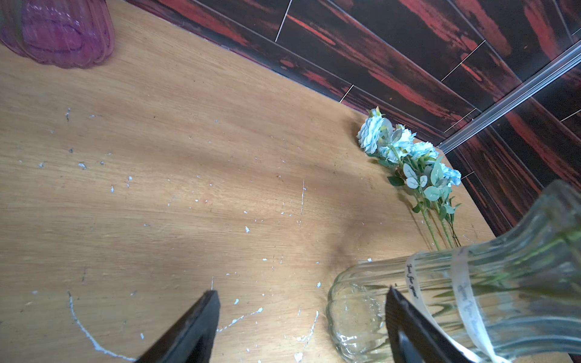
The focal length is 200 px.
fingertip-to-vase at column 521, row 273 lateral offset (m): right: 0.130
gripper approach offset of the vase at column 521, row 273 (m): 0.021
